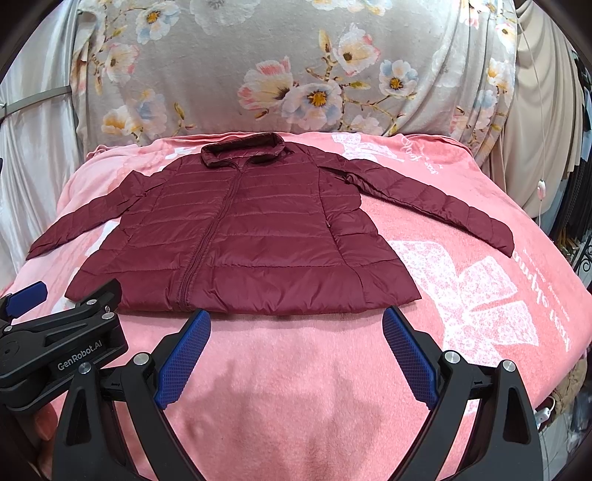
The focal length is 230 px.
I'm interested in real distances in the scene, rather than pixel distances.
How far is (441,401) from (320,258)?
232 millimetres

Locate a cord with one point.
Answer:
(540,184)

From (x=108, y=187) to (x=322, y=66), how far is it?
0.756m

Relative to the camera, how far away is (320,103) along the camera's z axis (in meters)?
0.670

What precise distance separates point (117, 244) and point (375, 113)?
2.880 ft

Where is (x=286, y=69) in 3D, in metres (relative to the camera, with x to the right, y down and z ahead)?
(-0.032, -0.546, 0.547)

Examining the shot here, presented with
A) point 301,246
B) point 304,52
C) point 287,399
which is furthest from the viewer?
point 304,52

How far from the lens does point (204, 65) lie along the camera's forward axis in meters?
0.496

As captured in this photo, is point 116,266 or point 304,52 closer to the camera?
point 116,266

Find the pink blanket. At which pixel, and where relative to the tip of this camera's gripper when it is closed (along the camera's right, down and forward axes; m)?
(481,296), offset (0.262, 0.033, 0.114)

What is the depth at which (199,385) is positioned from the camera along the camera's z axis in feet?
0.568

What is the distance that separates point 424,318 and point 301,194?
30.0 cm

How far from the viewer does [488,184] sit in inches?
22.20

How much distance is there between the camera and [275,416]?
0.512ft

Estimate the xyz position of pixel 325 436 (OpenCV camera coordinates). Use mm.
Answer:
(23, 156, 142)

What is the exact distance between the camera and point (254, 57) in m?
0.501

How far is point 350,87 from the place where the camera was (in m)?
0.636

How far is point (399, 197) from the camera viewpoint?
420mm

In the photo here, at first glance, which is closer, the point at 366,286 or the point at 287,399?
the point at 287,399
